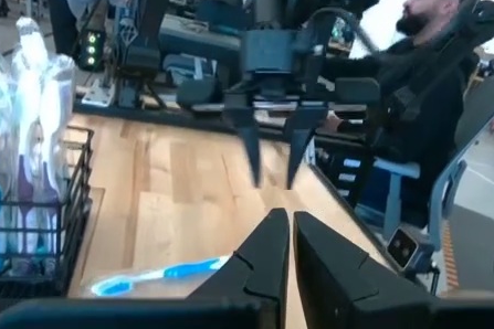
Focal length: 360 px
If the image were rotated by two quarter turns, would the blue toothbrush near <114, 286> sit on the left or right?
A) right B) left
A

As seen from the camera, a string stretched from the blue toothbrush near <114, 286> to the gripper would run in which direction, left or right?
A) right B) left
A

